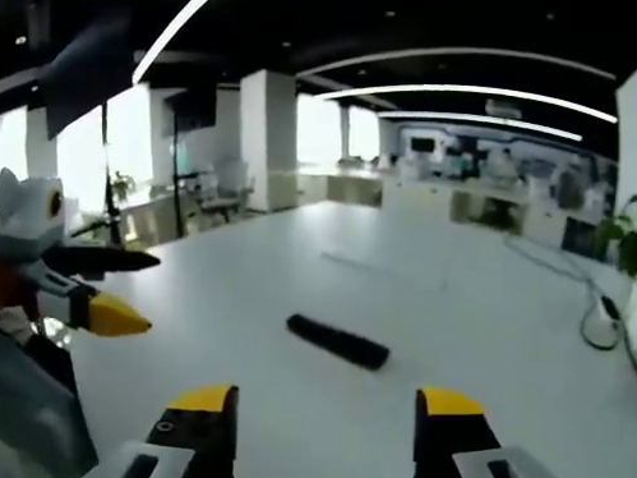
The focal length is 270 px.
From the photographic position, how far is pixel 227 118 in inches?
151.62

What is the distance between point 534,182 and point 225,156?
171.13 inches

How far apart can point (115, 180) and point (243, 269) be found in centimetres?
281.3

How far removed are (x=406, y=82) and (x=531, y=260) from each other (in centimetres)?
455.1

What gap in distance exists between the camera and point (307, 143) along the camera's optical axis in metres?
4.449

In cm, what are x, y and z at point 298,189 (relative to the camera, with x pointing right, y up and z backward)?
(-29.4, 70.9, -385.2)

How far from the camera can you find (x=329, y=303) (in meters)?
0.453

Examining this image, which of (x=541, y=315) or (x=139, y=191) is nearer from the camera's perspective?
(x=541, y=315)

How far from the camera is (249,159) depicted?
12.972 ft

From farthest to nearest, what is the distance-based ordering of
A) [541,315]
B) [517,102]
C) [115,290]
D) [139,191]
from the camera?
[517,102] > [139,191] > [115,290] > [541,315]

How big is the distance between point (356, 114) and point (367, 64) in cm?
137.1

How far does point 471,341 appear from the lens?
33.5 cm

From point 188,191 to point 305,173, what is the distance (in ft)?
5.974

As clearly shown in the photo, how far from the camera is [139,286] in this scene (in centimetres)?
49.2

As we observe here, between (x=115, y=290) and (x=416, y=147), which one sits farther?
(x=416, y=147)

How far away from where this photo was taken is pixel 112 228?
81.4 cm

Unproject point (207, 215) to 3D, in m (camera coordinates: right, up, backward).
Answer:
(-1.205, 0.269, -2.764)

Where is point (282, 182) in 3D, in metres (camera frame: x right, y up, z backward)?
(-0.504, 0.805, -3.750)

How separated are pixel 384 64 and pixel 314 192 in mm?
2403

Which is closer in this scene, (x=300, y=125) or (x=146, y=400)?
(x=146, y=400)

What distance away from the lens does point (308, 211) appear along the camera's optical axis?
3.678ft

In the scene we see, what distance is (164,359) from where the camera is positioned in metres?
0.298

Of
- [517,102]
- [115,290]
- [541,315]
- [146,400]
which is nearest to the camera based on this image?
[146,400]
